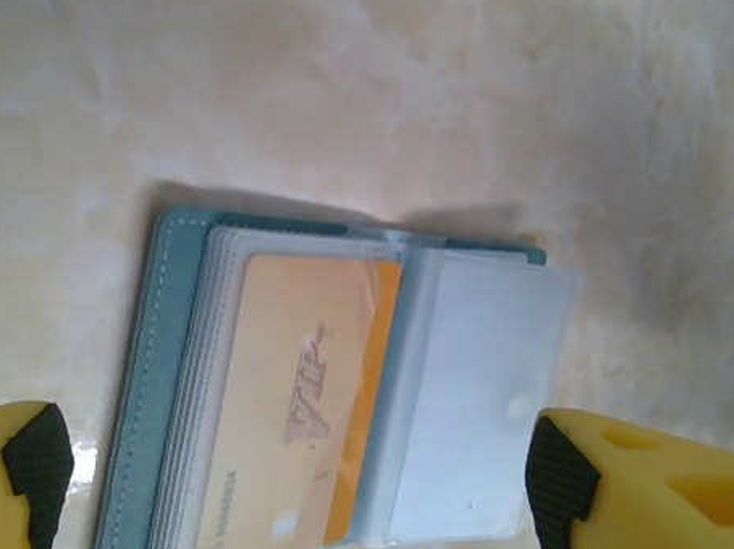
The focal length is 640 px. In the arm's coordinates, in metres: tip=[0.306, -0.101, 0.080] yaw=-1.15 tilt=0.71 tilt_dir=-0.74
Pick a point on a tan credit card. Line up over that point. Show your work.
Tan credit card: at (314, 318)
Spot straight below the gripper: (114, 307)
Gap right in the image ≈ 0.048 m
Gap up in the image ≈ -0.010 m
Image right, in the arm's axes = (cos(yaw), sin(yaw)) = (cos(-1.15), sin(-1.15)) = (0.408, -0.913)
Image up, in the arm's axes = (-sin(yaw), cos(yaw)) = (0.913, 0.408)
Move = gap right × image right + gap up × image up = 0.048 × (0.408, -0.913) + (-0.010) × (0.913, 0.408) = (0.010, -0.048) m
Goal = tip + move = (0.306, -0.101) + (0.010, -0.048) = (0.316, -0.149) m
Distance to move = √(0.010² + (-0.048)²) = 0.049 m
Lined up already (within 0.02 m)? 0.049 ≥ 0.02, so no
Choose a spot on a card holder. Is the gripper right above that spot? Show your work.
Card holder: at (476, 310)
Spot straight below the gripper: (114, 307)
Gap right in the image ≈ 0.112 m
Gap up in the image ≈ -0.021 m
Image right, in the arm's axes = (cos(yaw), sin(yaw)) = (cos(-1.15), sin(-1.15)) = (0.408, -0.913)
Image up, in the arm's axes = (-sin(yaw), cos(yaw)) = (0.913, 0.408)
Move = gap right × image right + gap up × image up = 0.112 × (0.408, -0.913) + (-0.021) × (0.913, 0.408) = (0.027, -0.111) m
Goal = tip + move = (0.306, -0.101) + (0.027, -0.111) = (0.333, -0.212) m
Distance to move = √(0.027² + (-0.111)²) = 0.114 m
Lined up (within 0.02 m)? 0.114 ≥ 0.02, so no
